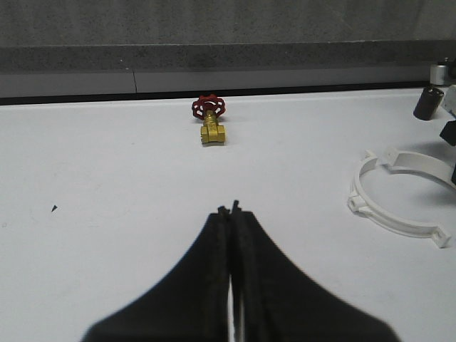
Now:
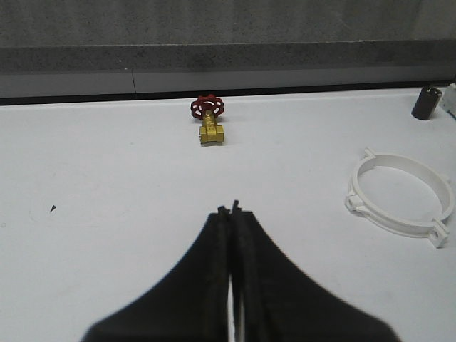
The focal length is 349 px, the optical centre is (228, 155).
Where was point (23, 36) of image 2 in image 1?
[24, 36]
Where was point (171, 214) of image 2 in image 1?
[172, 214]
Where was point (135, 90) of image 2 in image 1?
[136, 90]
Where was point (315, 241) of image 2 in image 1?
[318, 242]
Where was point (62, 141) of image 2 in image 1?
[63, 141]
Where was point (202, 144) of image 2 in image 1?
[203, 145]
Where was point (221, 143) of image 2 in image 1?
[223, 143]
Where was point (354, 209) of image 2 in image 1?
[357, 209]
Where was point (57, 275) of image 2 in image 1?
[57, 275]
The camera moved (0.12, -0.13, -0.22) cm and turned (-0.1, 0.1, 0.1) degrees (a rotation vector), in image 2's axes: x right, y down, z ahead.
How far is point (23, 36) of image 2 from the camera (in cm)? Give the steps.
Match in image 1: (24, 36)
Lens distortion: small
Corrected for the turn = (24, 36) rotated by (0.1, -0.1, -0.1) degrees = (23, 36)
Parallax in x = 23 - 23 = 0 px, too small to triangulate
Depth by eye ≈ 53.2 cm
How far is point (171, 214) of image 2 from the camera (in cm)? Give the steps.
Match in image 1: (172, 214)
Lens distortion: small
Corrected for the turn = (172, 214) rotated by (0.1, -0.1, -0.1) degrees = (171, 213)
Parallax in y = 213 - 214 = -1 px, too small to triangulate
Depth by eye ≈ 41.1 cm
